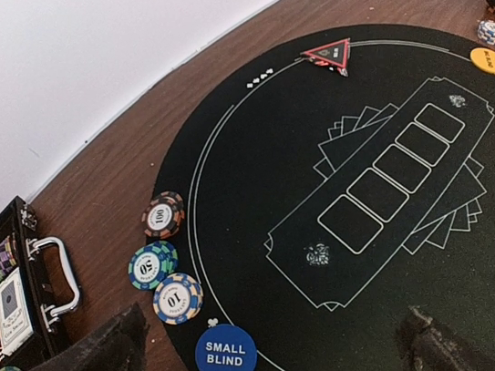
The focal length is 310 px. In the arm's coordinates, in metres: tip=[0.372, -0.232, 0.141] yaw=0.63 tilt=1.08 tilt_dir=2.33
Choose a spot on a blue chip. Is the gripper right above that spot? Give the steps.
Blue chip: at (225, 347)
Spot straight below the gripper: (312, 348)
Error right in the picture ≈ -0.064 m
Error up in the picture ≈ 0.001 m
Picture right, in the arm's axes = (cos(yaw), sin(yaw)) = (cos(0.63), sin(0.63)) = (0.808, 0.589)
Picture up, in the arm's axes = (-sin(yaw), cos(yaw)) = (-0.589, 0.808)
Move = error right · picture right + error up · picture up = -0.064 · (0.808, 0.589) + 0.001 · (-0.589, 0.808) = (-0.052, -0.037) m
New position = tip + move = (0.372, -0.232) + (-0.052, -0.037) = (0.320, -0.269) m
Distance to move = √((-0.052)² + (-0.037)²) = 0.064 m
Lined up (within 0.02 m)? 0.064 ≥ 0.02, so no
